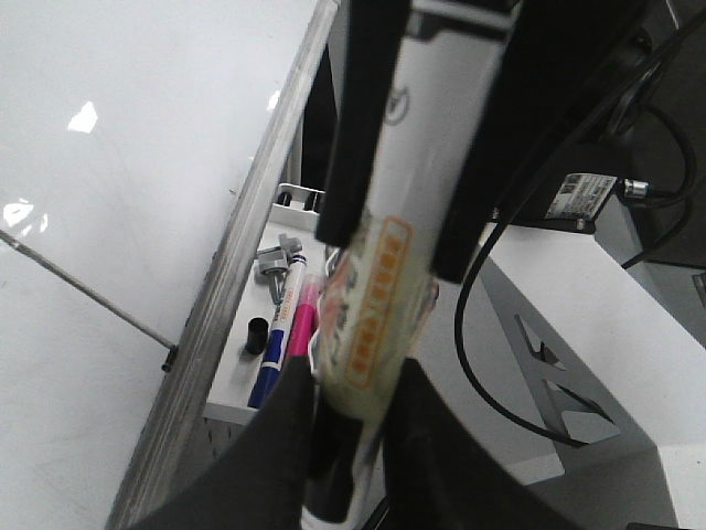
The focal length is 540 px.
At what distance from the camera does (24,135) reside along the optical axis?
0.673 feet

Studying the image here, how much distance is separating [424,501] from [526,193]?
303 millimetres

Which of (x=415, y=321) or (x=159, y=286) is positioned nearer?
(x=415, y=321)

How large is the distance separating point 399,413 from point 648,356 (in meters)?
0.43

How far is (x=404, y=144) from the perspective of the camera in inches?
3.04

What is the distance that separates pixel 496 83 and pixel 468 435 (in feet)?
0.17

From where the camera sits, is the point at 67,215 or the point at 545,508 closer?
the point at 545,508

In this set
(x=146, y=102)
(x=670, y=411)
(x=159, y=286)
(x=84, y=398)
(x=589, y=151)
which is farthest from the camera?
(x=670, y=411)

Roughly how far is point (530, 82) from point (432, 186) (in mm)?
20

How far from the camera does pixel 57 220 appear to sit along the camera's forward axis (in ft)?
0.67

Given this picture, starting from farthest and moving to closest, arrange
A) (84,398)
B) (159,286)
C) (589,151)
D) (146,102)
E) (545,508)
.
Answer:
1. (589,151)
2. (146,102)
3. (159,286)
4. (84,398)
5. (545,508)

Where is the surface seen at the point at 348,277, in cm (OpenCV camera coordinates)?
(-0.1, 0.6, 8.8)

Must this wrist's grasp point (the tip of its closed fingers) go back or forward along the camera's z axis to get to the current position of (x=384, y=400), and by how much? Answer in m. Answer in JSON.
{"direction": "back", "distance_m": 0.021}

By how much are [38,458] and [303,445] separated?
0.14 m

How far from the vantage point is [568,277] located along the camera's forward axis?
17.55 inches

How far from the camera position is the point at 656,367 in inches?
17.47

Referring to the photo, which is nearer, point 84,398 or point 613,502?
point 84,398

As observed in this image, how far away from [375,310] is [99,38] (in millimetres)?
225

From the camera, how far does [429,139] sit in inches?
3.03

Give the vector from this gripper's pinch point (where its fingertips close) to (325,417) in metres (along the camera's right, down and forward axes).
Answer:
(-0.004, -0.002, -0.020)

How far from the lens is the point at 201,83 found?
0.30 metres

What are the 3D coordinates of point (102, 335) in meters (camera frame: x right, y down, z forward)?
(-0.094, 0.034, 0.205)

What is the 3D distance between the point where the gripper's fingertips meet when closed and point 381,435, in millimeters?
18

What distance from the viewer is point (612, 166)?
0.40m

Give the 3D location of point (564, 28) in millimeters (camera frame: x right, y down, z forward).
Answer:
(29, -30, 76)

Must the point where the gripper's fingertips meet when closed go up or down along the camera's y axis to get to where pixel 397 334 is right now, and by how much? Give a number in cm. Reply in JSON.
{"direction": "up", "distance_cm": 1.8}

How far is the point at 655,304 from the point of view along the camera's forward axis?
1.491 ft
